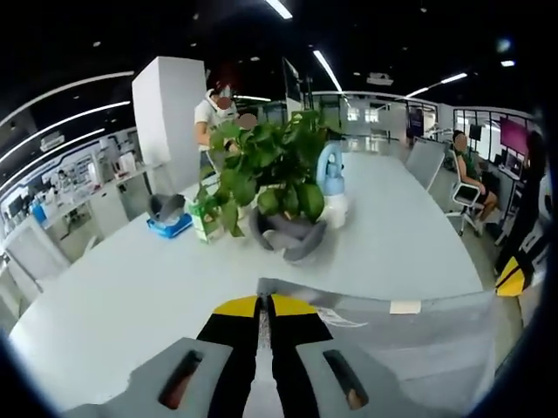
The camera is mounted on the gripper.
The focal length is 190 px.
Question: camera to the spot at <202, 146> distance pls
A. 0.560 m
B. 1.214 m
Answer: B

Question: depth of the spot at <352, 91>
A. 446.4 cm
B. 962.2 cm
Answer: A

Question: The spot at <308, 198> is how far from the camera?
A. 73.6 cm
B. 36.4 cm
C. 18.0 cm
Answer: B

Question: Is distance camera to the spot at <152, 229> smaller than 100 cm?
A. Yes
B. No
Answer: A

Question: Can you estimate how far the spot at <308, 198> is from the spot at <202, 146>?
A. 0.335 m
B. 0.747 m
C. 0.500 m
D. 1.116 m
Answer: D

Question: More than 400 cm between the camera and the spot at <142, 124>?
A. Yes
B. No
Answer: B

